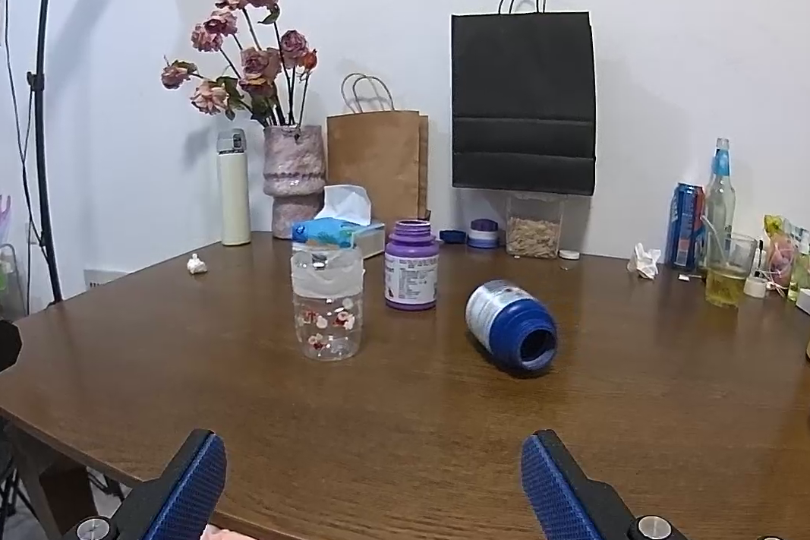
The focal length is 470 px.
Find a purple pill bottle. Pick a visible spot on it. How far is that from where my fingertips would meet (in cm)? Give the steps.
Where the fingertips would meet: pixel (378, 436), depth ≈ 12.9 cm
Purple pill bottle: pixel (410, 263), depth ≈ 51.9 cm
Ahead = object depth - fingertip depth = 51.9 - 12.9 = 39.0 cm
Right of the fingertips ≈ 3.9 cm
Down from the fingertips ≈ -8.5 cm
Distance = √(ahead² + right² + down²) = √(39.0² + 3.9² + (-8.5)²) = 40.1 cm
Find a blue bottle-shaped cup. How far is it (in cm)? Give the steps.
Pixel: (512, 326)
Edge pixels: (486, 355), (539, 301)
Span in pixels = √((539 - 486)² + (355 - 301)²) = 76 px
Real span ≈ 6.6 cm
Distance from the camera = focal length · real span / span in pixels = 470 · 6.6 / 76 = 40.8 cm
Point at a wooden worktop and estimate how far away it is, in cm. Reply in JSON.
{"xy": [382, 461], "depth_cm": 28.1}
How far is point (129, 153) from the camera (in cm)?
115.1
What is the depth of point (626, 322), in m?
0.50
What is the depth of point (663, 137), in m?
0.72
